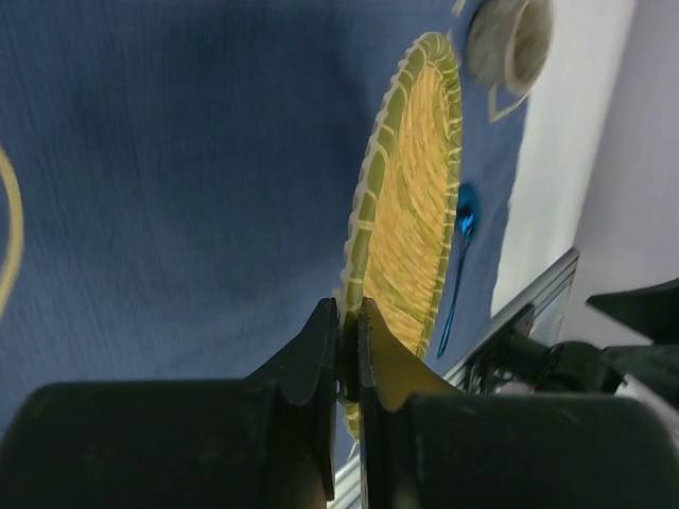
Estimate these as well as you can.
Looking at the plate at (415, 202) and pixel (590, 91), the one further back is pixel (590, 91).
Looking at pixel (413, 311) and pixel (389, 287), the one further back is pixel (413, 311).
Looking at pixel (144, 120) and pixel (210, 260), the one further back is pixel (210, 260).
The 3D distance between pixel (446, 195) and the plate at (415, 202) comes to 41 mm.
